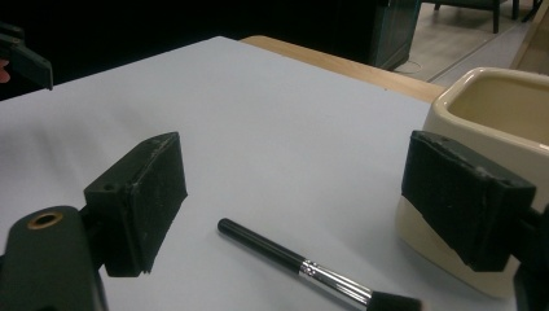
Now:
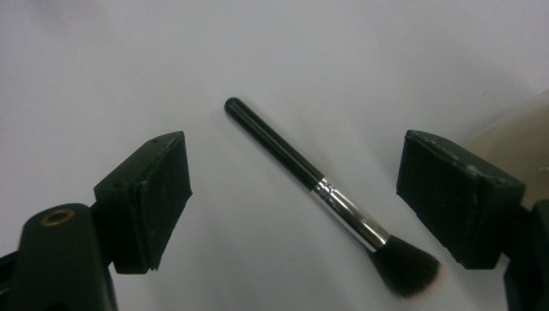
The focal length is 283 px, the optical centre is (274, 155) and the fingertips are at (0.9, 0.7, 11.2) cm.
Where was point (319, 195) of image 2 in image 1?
[305, 273]
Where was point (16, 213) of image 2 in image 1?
out of view
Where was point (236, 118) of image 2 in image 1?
[227, 232]
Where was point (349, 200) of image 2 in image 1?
[333, 271]
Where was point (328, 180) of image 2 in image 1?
[310, 260]
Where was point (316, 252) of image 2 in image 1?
out of view
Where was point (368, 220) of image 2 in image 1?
[352, 283]
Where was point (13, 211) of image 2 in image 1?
out of view
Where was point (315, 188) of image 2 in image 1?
[301, 268]
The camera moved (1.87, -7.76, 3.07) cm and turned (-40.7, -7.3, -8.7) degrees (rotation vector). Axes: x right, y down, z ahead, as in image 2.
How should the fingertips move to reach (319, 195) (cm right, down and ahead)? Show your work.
Match in image 1: (305, 273)
Lens distortion: small
Corrected for the turn = (305, 273) rotated by (40.7, 7.3, 8.7) degrees = (339, 70)
Shift in y = 70 − 195 = -125 px
Pixels from centre = 70 − 155 = -85 px
Depth = (focal length × move down − pixels from centre × move ahead) ÷ shift = (283 × (-7.76) − (-85) × 3.07) ÷ (-125) = (-2196.08 − (-260.95)) ÷ (-125) = -1935.13 ÷ (-125) = 15.5 cm
Right of the camera = (x − centre x) × depth ÷ focal length = (319 − 274) × 15.5 ÷ 283 = 2.5 cm
Down from the camera = (y − centre y) × depth ÷ focal length = (195 − 155) × 15.5 ÷ 283 = 2.2 cm
From the fingertips = (right, down, depth) − fingertips = (2.5, 2.2, 15.5) − (0.9, 0.7, 11.2) = (1.6, 1.5, 4.3) cm
If I closed now, would that point be between the fingertips? no
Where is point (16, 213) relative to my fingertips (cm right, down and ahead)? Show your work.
Match in image 1: out of view, so can't triangulate
Depth by eye ≈ 18.3 cm
Right of the camera ≈ -16.9 cm
Down from the camera ≈ 3.8 cm
From the fingertips = (right, down, depth) − fingertips = (-16.9, 3.8, 18.3) − (0.9, 0.7, 11.2) = (-17.8, 3.1, 7.1) cm
If I closed now, would that point be between the fingertips? no
